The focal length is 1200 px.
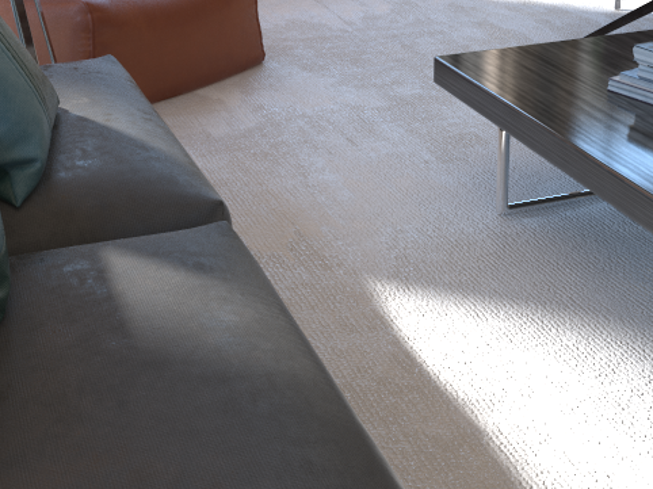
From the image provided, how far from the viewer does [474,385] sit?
2.18m

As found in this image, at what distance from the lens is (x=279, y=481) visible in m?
1.33

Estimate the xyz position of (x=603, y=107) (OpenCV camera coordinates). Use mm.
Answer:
(605, -298, 2600)

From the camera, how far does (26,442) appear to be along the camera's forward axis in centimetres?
142

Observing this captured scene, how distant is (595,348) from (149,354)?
1024mm

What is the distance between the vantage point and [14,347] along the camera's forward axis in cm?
160

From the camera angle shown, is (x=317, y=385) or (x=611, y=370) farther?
(x=611, y=370)

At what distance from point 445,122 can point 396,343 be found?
4.11ft

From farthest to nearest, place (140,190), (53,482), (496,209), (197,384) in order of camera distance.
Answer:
1. (496,209)
2. (140,190)
3. (197,384)
4. (53,482)

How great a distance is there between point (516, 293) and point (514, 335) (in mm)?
172

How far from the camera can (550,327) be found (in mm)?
2353

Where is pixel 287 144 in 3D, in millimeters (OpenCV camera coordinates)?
(-106, -277, 3309)

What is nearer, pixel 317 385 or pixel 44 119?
pixel 317 385

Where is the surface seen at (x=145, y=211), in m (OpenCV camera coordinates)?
(-0.31, -0.06, 2.06)

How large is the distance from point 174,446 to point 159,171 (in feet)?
2.82

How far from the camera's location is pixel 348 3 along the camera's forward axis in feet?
15.4

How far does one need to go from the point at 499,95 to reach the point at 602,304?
0.55m

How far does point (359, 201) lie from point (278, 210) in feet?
0.66

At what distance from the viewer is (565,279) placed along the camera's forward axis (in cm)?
253

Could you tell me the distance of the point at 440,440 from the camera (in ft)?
6.69

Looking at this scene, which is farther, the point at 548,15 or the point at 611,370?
the point at 548,15

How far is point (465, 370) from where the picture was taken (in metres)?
2.22

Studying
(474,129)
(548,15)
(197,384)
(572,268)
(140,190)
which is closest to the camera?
(197,384)
